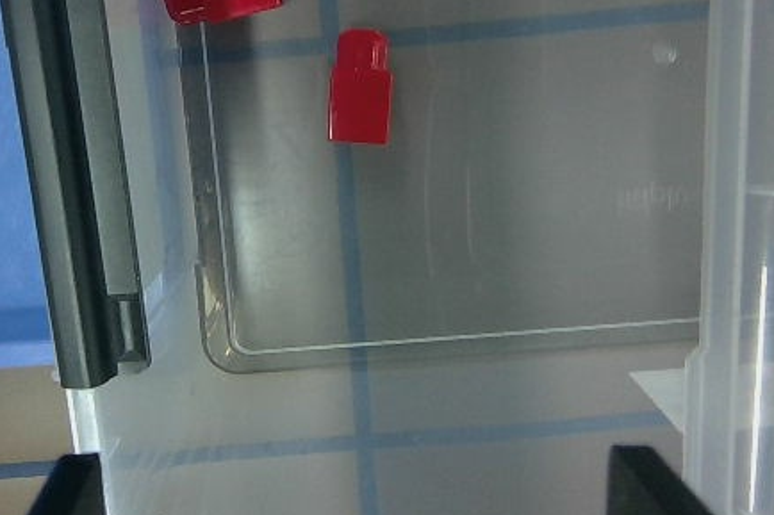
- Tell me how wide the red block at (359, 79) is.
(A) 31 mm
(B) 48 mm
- (A)
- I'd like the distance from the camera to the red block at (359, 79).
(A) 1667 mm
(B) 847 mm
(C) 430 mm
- (C)
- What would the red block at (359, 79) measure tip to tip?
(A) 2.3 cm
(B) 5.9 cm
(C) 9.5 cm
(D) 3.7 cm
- (B)
